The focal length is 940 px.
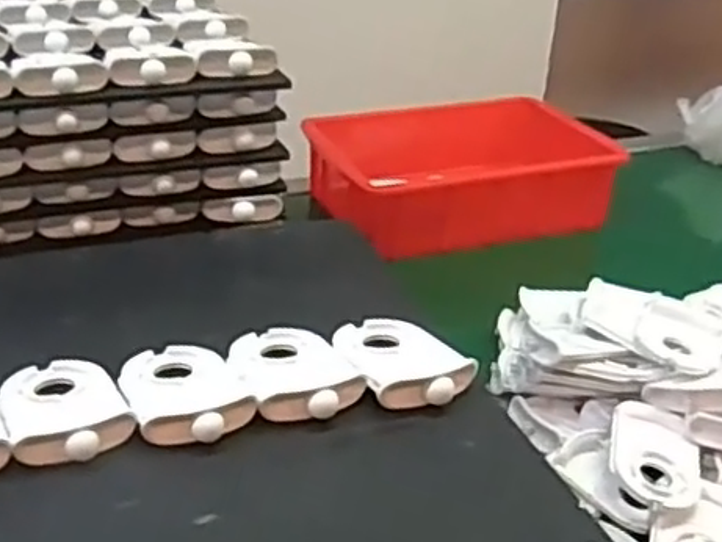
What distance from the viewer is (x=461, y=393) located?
19.86 inches

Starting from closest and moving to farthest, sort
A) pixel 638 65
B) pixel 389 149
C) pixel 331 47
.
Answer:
pixel 389 149 → pixel 331 47 → pixel 638 65

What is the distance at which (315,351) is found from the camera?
52.2 centimetres

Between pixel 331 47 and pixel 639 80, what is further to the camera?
pixel 639 80

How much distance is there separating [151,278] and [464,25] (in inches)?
41.34

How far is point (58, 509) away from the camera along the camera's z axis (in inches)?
16.31

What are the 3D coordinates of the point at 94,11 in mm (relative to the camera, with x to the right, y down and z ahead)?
(-217, -212, 765)

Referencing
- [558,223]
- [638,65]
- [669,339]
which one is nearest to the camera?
[669,339]

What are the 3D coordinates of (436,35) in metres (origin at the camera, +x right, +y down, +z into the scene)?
(0.120, -0.379, 1.549)

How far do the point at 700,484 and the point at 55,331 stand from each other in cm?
41.5

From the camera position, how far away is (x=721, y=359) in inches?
27.36

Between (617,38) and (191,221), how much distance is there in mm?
2041

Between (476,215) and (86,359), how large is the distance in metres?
0.540

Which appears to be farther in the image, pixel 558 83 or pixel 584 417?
pixel 558 83

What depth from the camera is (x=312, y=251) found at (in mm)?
671

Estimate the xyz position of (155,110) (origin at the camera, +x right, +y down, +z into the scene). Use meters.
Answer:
(-0.140, -0.109, 0.638)

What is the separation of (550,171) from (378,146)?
31.6cm

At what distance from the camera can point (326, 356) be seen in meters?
0.517

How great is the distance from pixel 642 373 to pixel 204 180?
342 mm

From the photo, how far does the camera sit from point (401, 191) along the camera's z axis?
0.909 m

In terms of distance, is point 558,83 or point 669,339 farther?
point 558,83

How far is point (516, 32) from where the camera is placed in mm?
1557

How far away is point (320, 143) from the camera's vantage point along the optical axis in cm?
102.2
